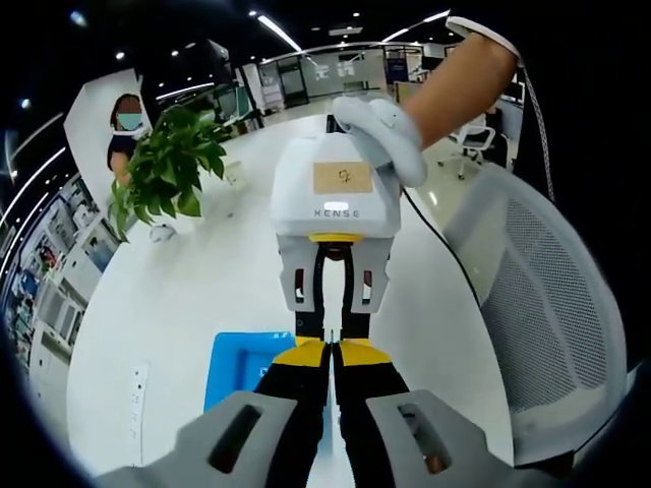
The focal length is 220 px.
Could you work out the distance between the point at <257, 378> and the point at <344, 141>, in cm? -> around 28.8 cm
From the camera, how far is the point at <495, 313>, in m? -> around 0.257 m
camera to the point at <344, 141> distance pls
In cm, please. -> around 9.4 cm
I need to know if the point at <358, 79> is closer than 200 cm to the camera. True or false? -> false
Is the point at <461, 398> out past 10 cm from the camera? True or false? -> true
